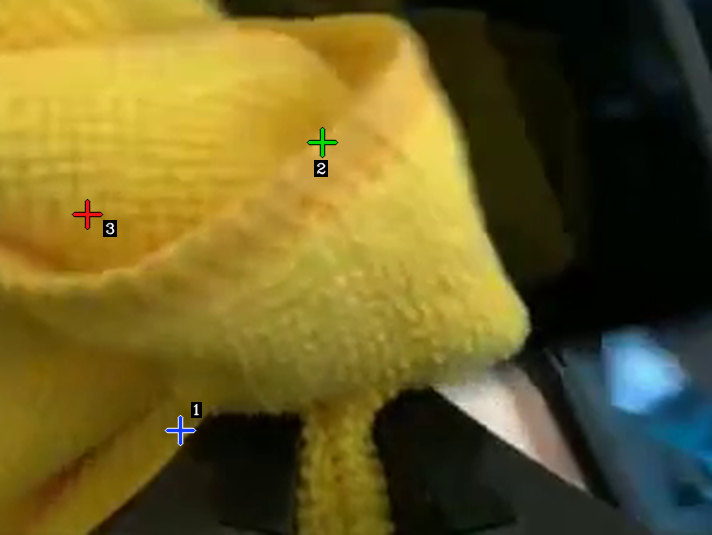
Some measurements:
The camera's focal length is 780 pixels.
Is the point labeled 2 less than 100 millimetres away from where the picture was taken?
Yep

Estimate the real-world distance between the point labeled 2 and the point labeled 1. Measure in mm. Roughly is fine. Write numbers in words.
Thirty-five millimetres

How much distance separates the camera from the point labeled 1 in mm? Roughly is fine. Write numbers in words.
Eighty-five millimetres

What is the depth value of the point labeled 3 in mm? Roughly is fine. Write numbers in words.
Seventy-eight millimetres

